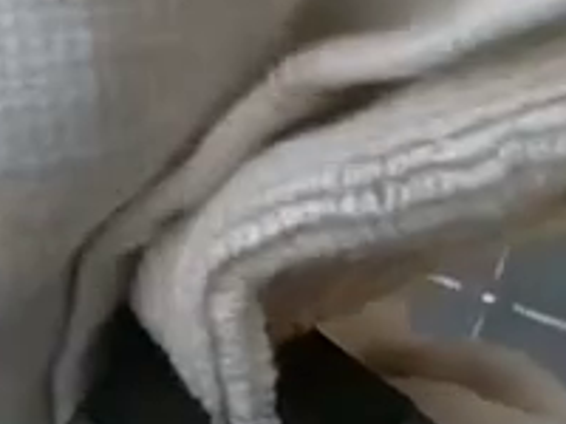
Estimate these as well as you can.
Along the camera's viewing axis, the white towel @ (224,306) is 0.078m out.
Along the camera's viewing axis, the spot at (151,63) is 0.076m out.
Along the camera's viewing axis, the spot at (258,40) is 0.082m out.
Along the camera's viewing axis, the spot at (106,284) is 0.084m out.
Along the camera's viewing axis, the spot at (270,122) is 0.080m out.
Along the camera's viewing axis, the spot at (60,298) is 0.083m out.
